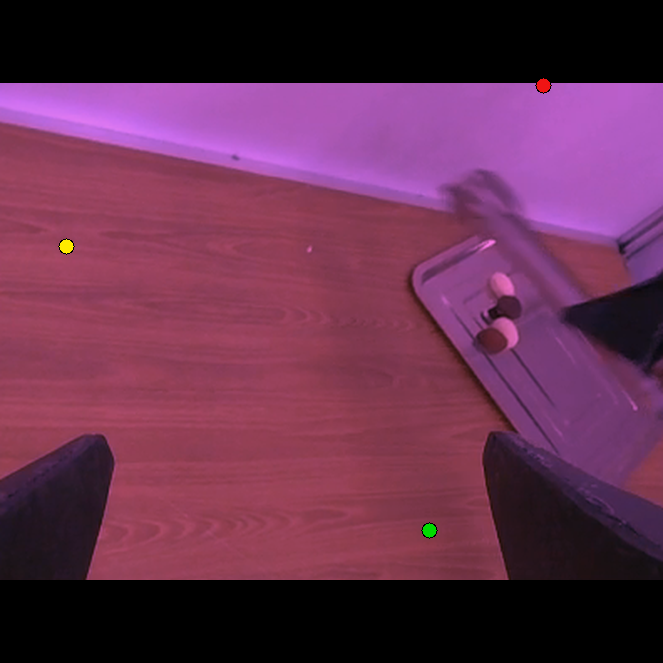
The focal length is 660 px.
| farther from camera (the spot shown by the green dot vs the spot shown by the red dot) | the spot shown by the red dot |
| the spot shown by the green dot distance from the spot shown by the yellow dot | 44.4 centimeters |
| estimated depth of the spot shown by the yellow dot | 60.4 centimeters |
